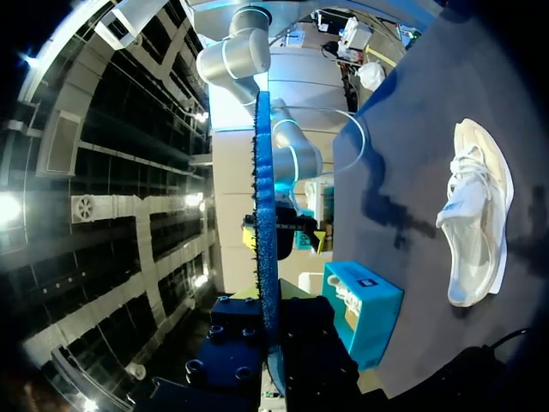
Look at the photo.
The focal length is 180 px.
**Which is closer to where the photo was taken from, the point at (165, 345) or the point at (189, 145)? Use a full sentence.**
Looking at the point at (165, 345) and the point at (189, 145), what sits nearer the lens is the point at (165, 345).

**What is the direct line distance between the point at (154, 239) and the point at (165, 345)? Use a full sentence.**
From the point at (154, 239) to the point at (165, 345) it is 3.31 m.

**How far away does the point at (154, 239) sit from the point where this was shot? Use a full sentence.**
From the lens, the point at (154, 239) is about 4.40 m away.

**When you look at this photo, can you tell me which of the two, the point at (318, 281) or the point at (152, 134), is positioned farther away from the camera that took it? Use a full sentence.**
Of the point at (318, 281) and the point at (152, 134), the one with the larger depth is the point at (152, 134).

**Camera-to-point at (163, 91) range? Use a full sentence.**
The point at (163, 91) has a depth from the camera of 3.77 m.

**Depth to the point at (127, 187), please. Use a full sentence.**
The camera's distance to the point at (127, 187) comes out to 3.38 m.

